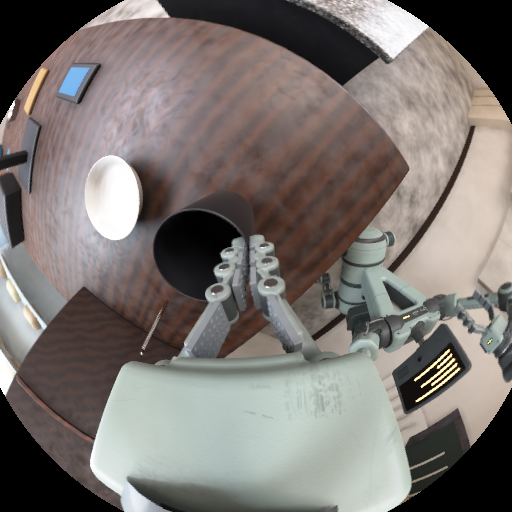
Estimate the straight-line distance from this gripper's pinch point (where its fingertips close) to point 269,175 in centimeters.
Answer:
20.0

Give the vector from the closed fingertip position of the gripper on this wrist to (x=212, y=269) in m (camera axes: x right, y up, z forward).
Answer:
(-0.053, -0.019, 0.078)

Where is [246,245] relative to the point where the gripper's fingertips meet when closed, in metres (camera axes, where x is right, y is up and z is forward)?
(-0.003, 0.009, 0.001)

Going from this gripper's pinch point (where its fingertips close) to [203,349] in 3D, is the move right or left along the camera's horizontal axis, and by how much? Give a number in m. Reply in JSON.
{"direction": "left", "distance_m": 0.018}

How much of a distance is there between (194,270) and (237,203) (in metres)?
0.099

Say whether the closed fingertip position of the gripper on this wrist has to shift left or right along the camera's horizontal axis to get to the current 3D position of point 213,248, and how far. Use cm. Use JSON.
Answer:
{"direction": "left", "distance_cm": 6.3}

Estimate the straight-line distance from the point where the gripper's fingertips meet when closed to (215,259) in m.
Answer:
0.114

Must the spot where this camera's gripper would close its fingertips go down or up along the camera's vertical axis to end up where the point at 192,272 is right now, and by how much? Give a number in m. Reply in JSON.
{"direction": "down", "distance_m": 0.021}

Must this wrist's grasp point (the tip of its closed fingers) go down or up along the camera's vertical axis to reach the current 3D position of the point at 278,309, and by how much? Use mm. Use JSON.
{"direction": "down", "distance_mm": 25}

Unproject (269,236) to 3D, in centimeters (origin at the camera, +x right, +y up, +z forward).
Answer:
(2.7, 3.9, 34.1)

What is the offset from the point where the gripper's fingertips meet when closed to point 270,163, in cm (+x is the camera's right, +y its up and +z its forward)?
(3.1, 16.3, 12.6)

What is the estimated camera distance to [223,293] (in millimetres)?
90

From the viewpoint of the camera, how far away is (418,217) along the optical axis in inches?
47.55

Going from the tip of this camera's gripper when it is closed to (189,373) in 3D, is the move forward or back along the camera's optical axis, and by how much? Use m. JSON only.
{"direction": "back", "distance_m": 0.111}

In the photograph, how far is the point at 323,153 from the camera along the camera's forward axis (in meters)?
0.262

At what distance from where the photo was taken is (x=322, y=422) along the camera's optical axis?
22 millimetres

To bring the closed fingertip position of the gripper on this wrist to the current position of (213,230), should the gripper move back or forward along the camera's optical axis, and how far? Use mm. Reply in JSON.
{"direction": "forward", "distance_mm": 128}

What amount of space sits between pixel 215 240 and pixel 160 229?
0.145 meters

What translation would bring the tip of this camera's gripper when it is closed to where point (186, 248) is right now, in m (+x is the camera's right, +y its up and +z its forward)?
(-0.088, 0.010, 0.072)

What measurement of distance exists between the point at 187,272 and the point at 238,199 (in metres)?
0.114
